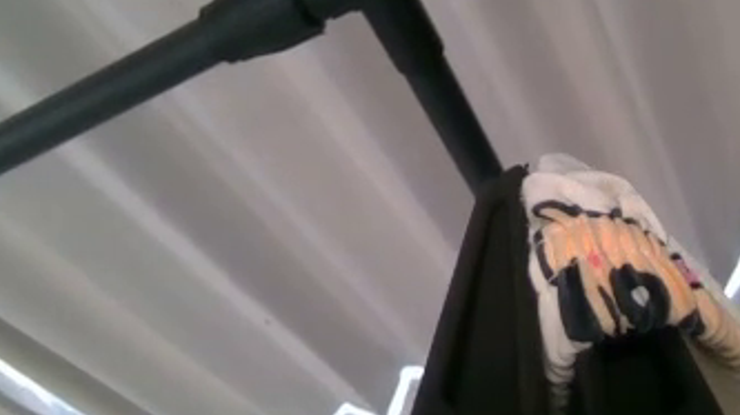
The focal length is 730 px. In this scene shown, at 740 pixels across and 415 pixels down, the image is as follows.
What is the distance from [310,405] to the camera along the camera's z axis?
5.072 ft

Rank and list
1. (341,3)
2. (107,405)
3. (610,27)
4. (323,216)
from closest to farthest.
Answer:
(341,3), (610,27), (323,216), (107,405)

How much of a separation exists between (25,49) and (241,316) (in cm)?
59.1

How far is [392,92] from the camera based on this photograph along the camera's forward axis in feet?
3.452

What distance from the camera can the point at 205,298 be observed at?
52.10 inches

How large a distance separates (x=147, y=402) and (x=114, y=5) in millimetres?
876

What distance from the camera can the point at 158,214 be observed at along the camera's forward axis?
118.2 cm

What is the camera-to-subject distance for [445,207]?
3.981 feet

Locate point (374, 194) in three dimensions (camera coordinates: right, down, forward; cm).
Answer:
(1.1, -2.1, 119.0)

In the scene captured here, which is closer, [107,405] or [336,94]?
[336,94]

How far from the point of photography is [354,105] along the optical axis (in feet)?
3.495

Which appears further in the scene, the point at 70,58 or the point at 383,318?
the point at 383,318

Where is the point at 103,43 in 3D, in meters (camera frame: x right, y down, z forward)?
(-0.338, -0.212, 0.980)

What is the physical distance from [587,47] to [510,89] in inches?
5.08

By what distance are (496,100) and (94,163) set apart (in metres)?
0.594

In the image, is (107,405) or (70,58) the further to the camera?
(107,405)

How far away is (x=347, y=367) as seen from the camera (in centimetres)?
147.5

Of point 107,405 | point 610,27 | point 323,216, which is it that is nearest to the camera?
point 610,27

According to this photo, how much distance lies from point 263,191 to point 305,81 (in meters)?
0.220

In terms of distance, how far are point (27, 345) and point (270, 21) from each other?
4.180 feet

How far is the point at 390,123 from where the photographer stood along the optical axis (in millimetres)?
1092

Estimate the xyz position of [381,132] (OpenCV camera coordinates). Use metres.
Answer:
(0.020, -0.114, 1.103)

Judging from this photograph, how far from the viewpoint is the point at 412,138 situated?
1.112 m
